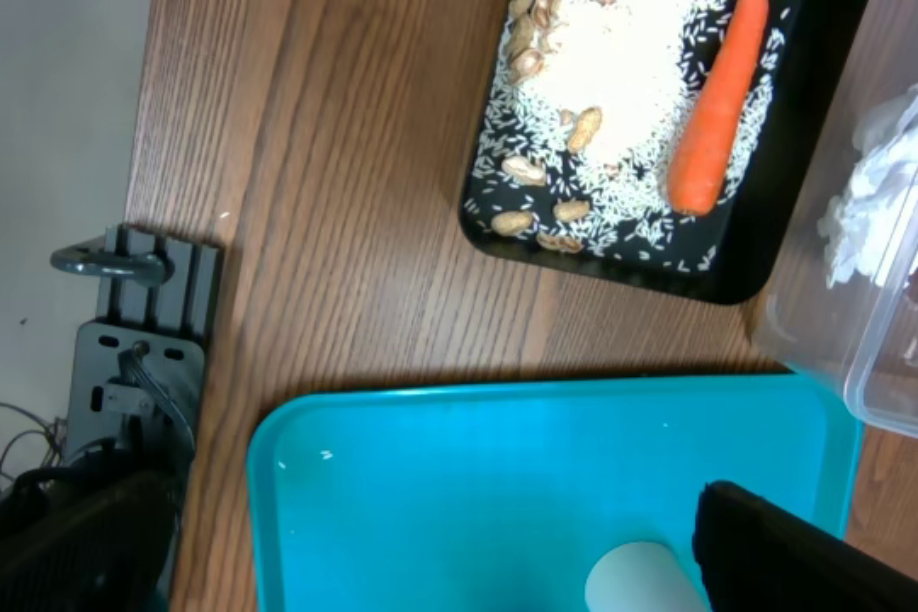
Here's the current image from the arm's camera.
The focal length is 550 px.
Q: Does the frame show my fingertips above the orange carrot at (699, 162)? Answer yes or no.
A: No
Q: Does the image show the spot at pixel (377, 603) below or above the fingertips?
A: Below
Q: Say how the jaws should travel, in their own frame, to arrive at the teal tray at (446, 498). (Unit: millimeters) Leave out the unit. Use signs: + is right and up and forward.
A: [7, -209, 209]
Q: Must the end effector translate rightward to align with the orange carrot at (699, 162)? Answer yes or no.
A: Yes
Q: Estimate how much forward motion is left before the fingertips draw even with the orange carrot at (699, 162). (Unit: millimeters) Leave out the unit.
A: 244
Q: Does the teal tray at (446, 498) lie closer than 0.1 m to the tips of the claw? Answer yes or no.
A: No
